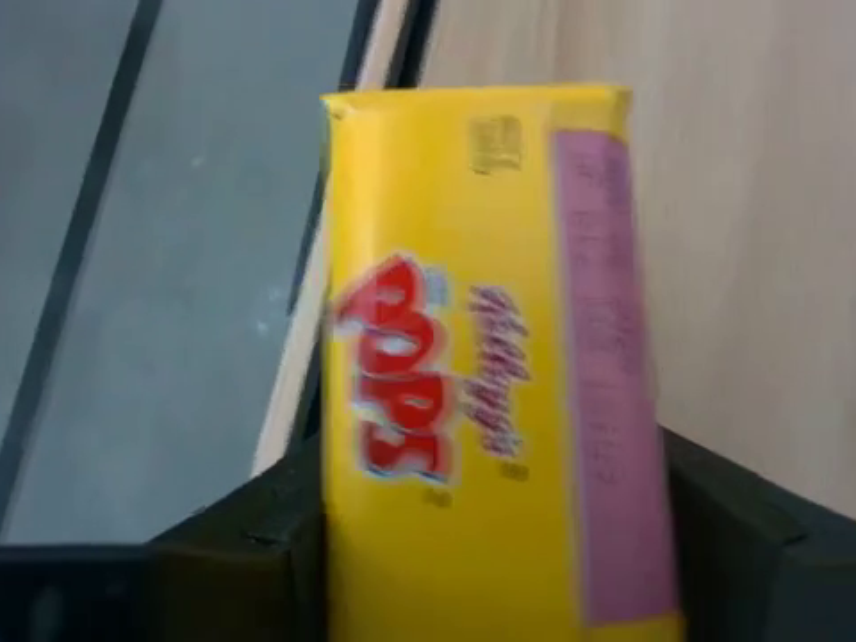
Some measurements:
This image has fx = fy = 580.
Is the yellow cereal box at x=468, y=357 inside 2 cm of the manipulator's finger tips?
nope
